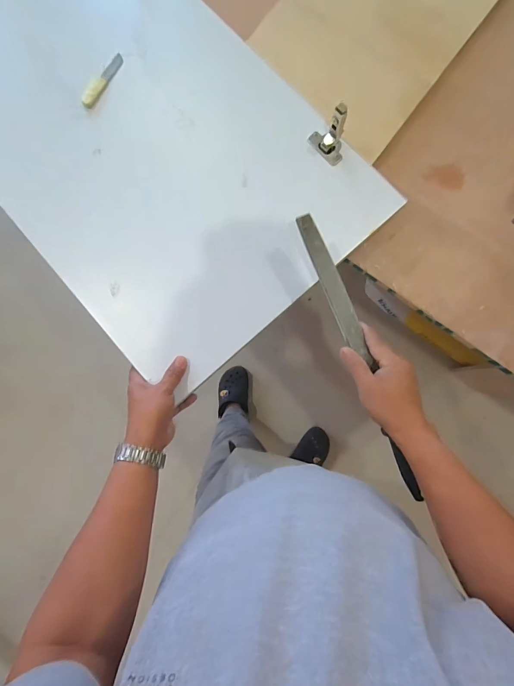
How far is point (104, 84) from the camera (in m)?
0.56
